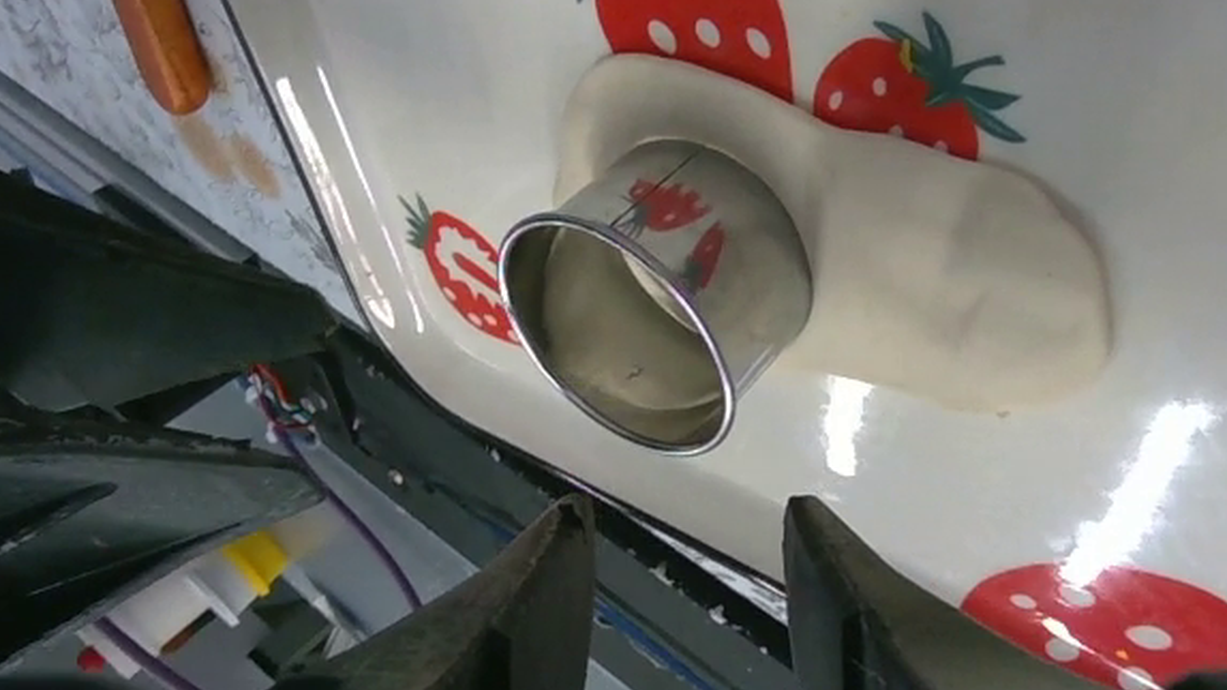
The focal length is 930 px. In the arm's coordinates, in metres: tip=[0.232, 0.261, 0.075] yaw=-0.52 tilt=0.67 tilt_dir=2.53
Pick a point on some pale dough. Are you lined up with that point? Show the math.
Pale dough: at (960, 286)
Going straight down, the gripper lands at: (889, 300)
Gap right in the picture ≈ 0.012 m
Gap up in the picture ≈ 0.009 m
Picture right, in the arm's axes = (cos(yaw), sin(yaw)) = (cos(-0.52), sin(-0.52)) = (0.868, -0.497)
Picture up, in the arm's axes = (-sin(yaw), cos(yaw)) = (0.497, 0.868)
Move = gap right × picture right + gap up × picture up = 0.012 × (0.868, -0.497) + 0.009 × (0.497, 0.868) = (0.015, 0.002) m
New position = tip + move = (0.232, 0.261) + (0.015, 0.002) = (0.247, 0.263) m
Distance to move = √(0.015² + 0.002²) = 0.015 m
Lined up (within 0.02 m)? 0.015 < 0.02, so yes
